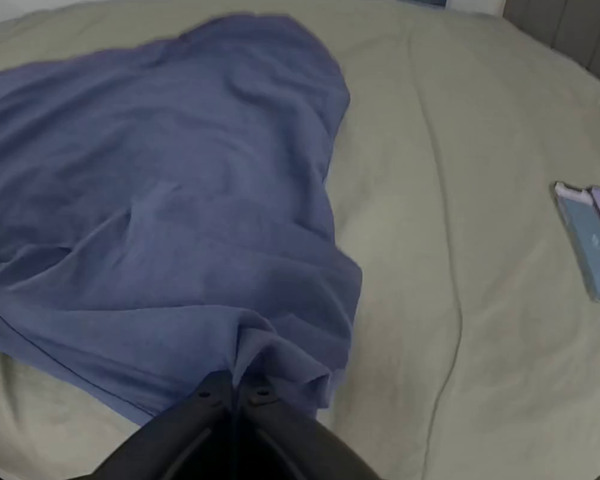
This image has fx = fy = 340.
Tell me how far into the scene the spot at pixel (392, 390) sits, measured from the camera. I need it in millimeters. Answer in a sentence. It's roughly 184 mm from the lens.
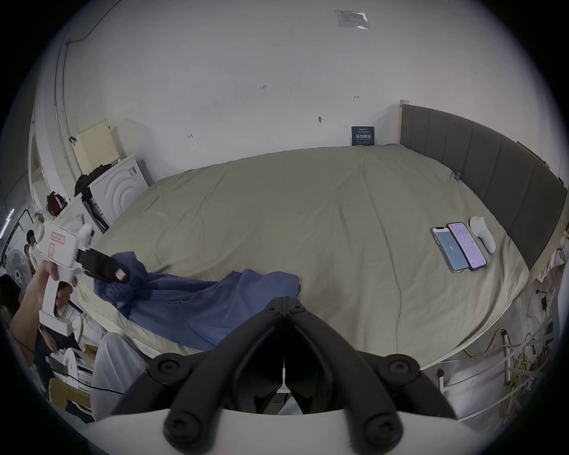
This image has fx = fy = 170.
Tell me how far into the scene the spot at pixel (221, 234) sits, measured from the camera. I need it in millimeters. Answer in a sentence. It's roughly 462 mm from the lens.
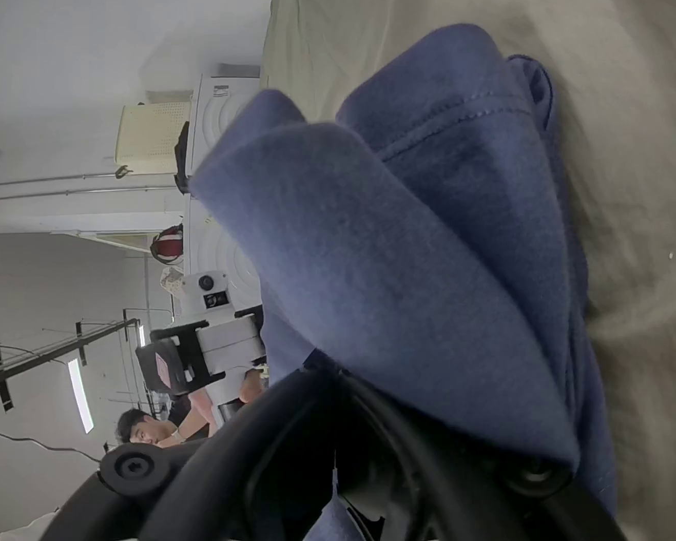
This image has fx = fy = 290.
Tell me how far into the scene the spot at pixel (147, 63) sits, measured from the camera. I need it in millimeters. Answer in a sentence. It's roughly 1048 mm from the lens.
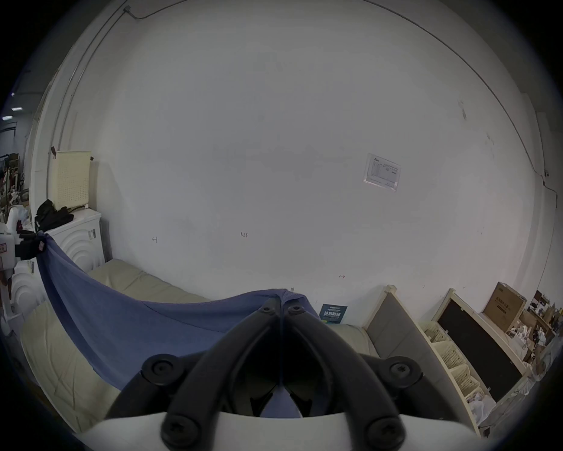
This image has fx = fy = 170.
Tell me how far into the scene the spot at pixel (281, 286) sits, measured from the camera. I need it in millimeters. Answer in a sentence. It's roughly 976 mm from the lens.
